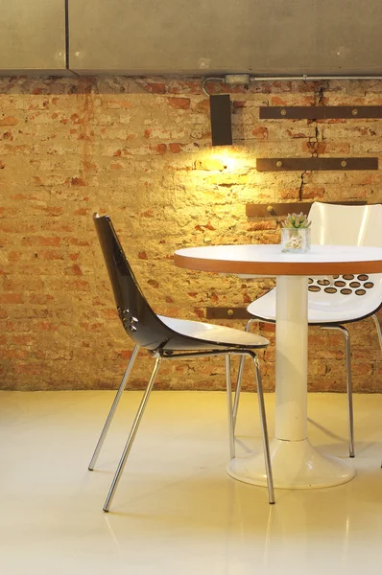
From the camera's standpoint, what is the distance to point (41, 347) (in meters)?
4.75

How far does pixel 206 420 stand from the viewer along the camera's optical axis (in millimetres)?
4117

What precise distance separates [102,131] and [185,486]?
7.30 feet

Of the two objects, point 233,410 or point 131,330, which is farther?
point 233,410

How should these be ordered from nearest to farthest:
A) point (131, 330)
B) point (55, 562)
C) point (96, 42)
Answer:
point (55, 562)
point (131, 330)
point (96, 42)

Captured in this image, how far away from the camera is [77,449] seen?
3.59m

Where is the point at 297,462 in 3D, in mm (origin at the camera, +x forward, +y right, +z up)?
(3148, 383, -633)

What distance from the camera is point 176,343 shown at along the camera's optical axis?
2.84 m

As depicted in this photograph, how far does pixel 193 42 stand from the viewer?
14.4 ft

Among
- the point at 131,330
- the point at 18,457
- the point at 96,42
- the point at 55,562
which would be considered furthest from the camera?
the point at 96,42

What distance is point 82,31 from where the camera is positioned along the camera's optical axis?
4.40m

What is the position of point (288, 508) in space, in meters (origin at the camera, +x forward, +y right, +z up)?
(2.85, 0.32, -0.72)

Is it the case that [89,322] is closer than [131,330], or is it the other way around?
[131,330]

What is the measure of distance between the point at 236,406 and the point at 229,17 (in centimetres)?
197

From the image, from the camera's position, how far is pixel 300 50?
4.34m

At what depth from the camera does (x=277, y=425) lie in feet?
10.5

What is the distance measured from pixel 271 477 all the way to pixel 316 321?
777 millimetres

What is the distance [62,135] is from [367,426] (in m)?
2.19

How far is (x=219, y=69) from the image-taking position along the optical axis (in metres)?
4.42

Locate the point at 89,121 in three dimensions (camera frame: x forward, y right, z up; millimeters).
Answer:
(4648, -540, 888)

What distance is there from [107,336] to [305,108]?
162 centimetres

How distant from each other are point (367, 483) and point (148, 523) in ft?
2.88

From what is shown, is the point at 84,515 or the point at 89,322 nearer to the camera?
the point at 84,515
